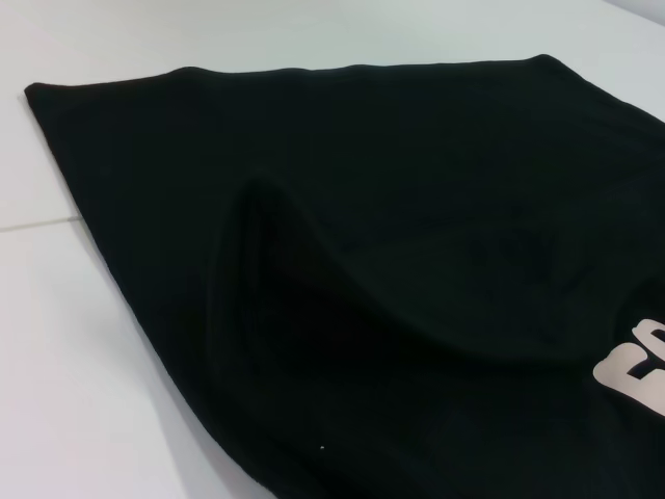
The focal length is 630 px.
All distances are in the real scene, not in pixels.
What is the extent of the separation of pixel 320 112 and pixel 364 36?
219mm

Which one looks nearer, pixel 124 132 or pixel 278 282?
pixel 278 282

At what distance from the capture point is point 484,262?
37.4 cm

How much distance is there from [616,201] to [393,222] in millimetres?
180

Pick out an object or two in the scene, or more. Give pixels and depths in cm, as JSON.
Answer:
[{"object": "black shirt", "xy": [395, 208], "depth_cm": 40.8}]

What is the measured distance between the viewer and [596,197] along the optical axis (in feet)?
1.506

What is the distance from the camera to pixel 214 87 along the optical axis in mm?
497

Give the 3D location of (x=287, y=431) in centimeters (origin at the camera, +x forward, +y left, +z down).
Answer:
(25.2, 1.5, 7.1)

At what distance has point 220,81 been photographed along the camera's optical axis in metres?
0.507

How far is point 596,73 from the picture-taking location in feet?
2.317

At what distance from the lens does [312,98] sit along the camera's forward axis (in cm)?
51.5

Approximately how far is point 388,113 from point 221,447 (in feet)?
1.124

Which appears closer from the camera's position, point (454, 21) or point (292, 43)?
point (292, 43)

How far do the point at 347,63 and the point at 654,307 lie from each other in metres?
0.354

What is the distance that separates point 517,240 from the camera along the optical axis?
15.58 inches

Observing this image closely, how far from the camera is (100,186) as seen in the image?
14.39 inches

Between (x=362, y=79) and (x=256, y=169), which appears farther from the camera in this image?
(x=362, y=79)

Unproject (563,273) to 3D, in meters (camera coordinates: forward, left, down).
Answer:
(0.378, -0.141, 0.012)
